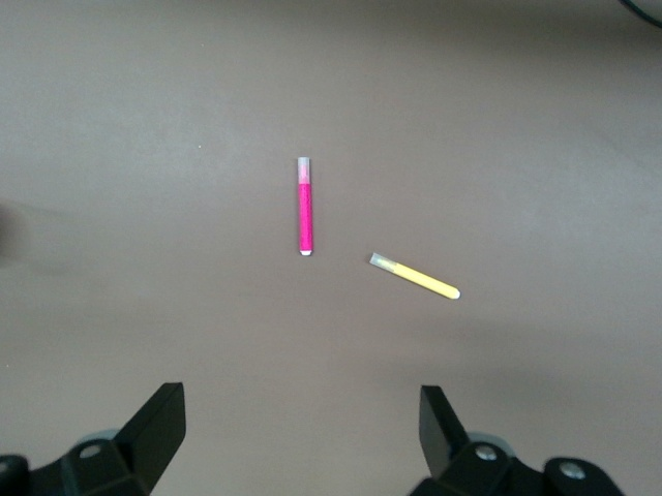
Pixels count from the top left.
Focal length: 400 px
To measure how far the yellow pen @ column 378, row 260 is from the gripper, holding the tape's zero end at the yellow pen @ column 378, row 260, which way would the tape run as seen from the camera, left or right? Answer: Left
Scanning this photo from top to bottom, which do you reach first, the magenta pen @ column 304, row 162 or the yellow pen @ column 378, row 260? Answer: The magenta pen
